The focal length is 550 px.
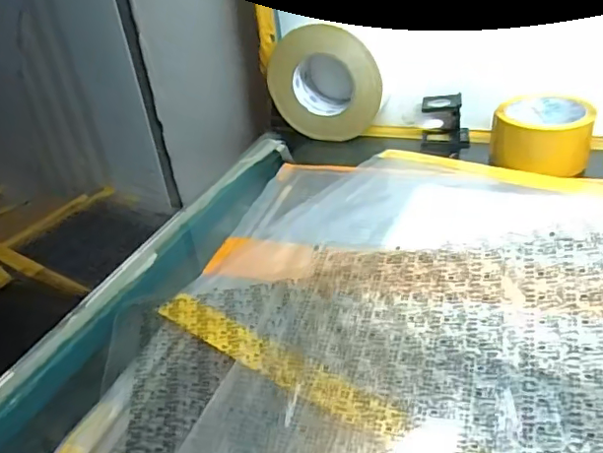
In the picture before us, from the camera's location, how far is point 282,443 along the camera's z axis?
28.6cm

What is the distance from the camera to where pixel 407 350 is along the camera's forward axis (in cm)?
33.1

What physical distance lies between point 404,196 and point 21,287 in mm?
644

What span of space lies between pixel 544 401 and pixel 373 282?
0.127 m

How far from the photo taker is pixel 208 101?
102.7 cm

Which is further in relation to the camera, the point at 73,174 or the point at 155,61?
the point at 73,174

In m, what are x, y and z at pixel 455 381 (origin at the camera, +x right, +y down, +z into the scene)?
(0.087, 0.087, 0.308)

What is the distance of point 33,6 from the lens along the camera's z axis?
984 millimetres

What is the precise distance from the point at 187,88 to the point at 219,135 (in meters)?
0.124

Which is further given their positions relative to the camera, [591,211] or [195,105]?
[195,105]

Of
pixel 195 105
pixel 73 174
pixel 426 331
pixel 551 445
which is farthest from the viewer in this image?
pixel 73 174

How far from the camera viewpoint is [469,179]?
56.9 centimetres

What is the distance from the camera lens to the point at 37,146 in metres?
1.299

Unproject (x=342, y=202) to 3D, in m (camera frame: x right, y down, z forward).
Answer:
(0.042, -0.025, 0.557)

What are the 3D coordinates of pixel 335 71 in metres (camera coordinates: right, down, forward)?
(0.044, -0.200, 0.705)

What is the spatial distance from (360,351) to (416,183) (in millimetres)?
276

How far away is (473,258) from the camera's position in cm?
35.3

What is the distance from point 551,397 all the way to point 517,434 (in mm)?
27

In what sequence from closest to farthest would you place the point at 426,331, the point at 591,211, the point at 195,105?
the point at 426,331
the point at 591,211
the point at 195,105

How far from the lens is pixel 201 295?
44.4 cm

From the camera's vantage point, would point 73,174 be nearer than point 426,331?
No

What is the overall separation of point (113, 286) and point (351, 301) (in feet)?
0.741

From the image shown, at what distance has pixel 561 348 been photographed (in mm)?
298
